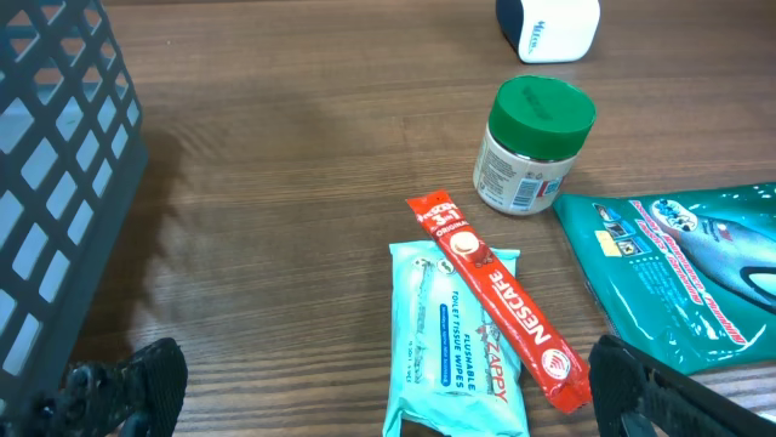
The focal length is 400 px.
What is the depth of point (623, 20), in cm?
53.8
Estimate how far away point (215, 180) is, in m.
0.320
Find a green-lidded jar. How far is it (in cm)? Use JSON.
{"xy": [542, 113], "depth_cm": 25.3}
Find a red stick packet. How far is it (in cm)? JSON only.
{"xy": [559, 369], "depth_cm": 19.8}
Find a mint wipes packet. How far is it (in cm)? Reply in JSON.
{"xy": [456, 395], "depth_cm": 18.8}
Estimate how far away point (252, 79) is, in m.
0.415
